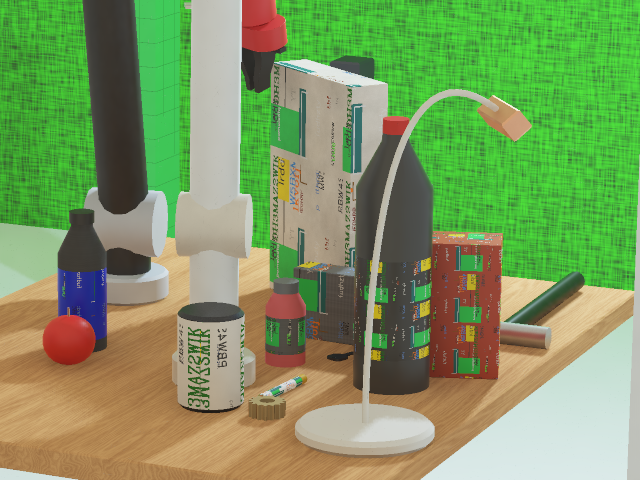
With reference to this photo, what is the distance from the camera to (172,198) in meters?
6.076

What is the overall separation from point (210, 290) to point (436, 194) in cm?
338.4

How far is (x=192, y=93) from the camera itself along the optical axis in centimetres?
314.8

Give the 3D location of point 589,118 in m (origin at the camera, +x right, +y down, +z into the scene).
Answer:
(0.609, -0.275, 6.349)

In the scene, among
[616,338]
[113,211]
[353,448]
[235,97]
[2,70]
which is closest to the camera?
[353,448]

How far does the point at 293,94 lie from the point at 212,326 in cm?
55.0

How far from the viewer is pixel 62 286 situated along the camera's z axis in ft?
10.944

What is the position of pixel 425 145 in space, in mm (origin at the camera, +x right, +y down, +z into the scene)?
(245, -219, 6518)

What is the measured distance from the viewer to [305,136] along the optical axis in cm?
353.8

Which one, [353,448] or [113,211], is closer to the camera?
[353,448]

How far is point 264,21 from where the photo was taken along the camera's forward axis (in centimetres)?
348.4

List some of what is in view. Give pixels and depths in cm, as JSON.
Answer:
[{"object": "box", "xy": [319, 161], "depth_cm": 351.4}]

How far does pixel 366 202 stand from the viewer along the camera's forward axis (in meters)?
3.153

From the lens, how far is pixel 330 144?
11.438 ft

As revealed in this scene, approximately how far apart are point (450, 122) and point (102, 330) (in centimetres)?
320.2

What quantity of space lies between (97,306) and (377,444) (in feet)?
1.706

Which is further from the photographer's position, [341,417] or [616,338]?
[616,338]

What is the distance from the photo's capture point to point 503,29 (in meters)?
6.384
